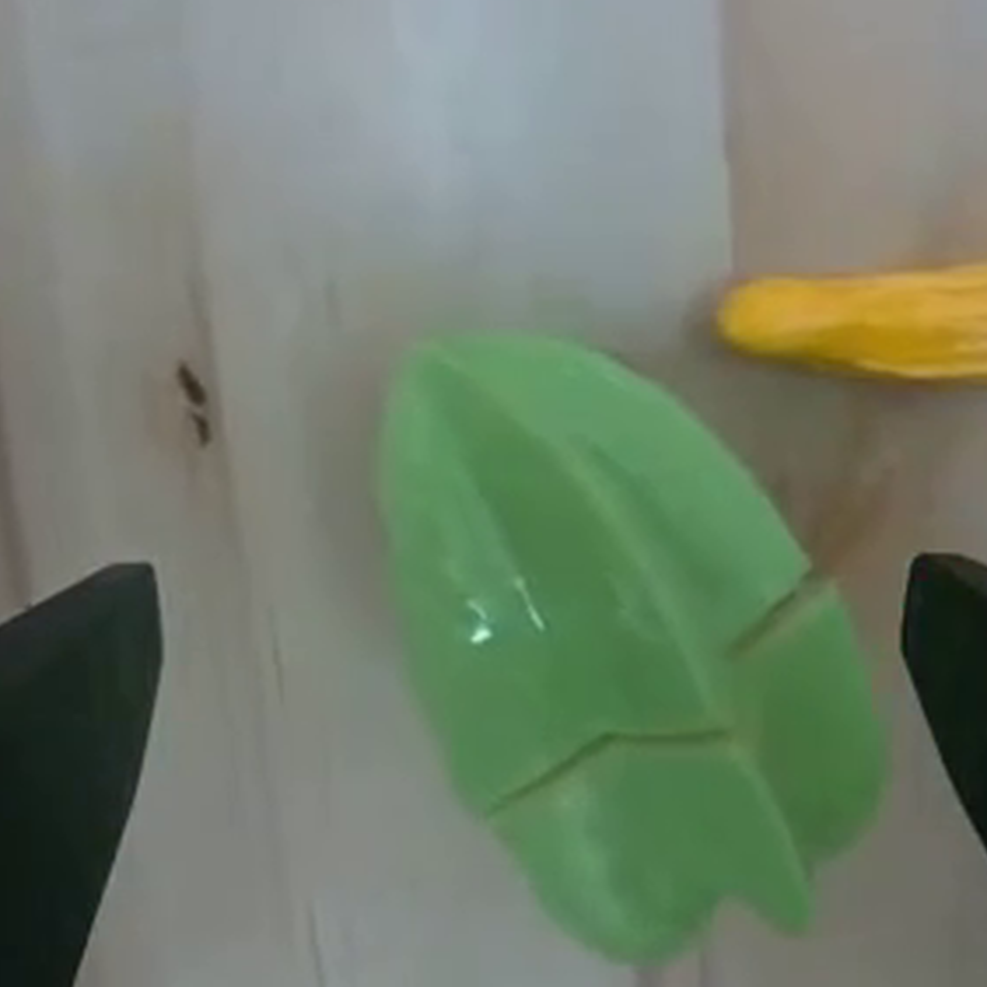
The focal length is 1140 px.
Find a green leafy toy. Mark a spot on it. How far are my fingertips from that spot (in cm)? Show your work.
Where the fingertips would meet: pixel (539, 601), depth ≈ 10.9 cm
Green leafy toy: pixel (617, 645), depth ≈ 12.6 cm
Ahead = object depth - fingertip depth = 12.6 - 10.9 = 1.7 cm
Right of the fingertips ≈ 1.0 cm
Down from the fingertips ≈ 0.8 cm
Total distance = √(ahead² + right² + down²) = √(1.7² + 1.0² + 0.8²) = 2.1 cm
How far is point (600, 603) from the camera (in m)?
0.127
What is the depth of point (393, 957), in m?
0.161
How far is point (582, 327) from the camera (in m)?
0.153
